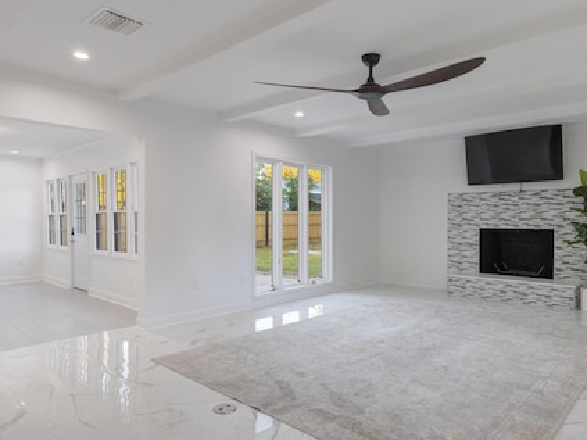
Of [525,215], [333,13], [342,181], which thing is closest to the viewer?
[333,13]

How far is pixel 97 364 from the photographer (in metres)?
3.91

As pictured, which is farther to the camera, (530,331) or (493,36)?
(530,331)

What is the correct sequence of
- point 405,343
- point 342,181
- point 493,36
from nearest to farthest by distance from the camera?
point 493,36, point 405,343, point 342,181

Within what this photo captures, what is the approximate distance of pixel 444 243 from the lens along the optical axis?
7.44 meters

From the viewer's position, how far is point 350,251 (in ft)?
25.6

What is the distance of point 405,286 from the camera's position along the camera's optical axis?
790 cm

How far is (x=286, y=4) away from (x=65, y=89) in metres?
2.84

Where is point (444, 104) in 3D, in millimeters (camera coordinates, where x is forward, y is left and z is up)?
(4997, -1855, 1406)

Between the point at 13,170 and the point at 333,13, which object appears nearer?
the point at 333,13

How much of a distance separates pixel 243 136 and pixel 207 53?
260cm

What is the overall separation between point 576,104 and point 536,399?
401 centimetres

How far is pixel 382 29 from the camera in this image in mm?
3159

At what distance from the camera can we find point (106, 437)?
2.60 m

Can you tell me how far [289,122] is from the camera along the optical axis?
20.6 ft

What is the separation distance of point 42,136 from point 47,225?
2.91m

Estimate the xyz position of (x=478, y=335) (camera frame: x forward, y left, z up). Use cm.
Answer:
(459, -209, -130)

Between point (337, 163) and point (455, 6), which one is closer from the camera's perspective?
point (455, 6)

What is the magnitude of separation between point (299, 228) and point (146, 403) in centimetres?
435

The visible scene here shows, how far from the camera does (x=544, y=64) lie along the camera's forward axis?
3.85 metres

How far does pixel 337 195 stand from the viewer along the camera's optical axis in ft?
24.8

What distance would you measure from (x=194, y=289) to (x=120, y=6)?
3568 millimetres

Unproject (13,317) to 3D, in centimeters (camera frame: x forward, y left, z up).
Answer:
(580, 375, -131)
